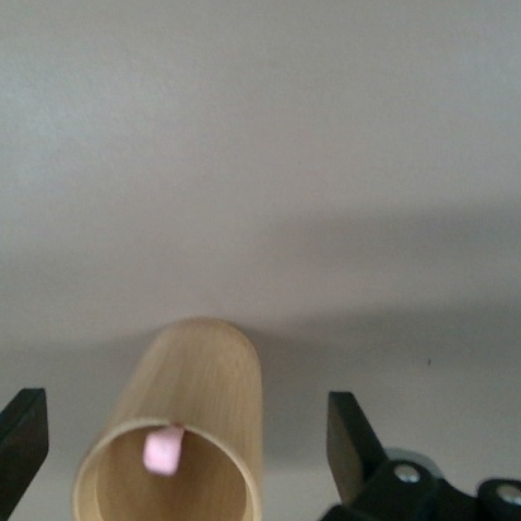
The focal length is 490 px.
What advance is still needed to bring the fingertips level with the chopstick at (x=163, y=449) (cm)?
2.5 cm.
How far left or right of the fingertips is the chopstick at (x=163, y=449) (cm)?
1.3 cm to the left.
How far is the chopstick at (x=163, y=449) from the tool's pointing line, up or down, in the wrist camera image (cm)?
3.2 cm down.
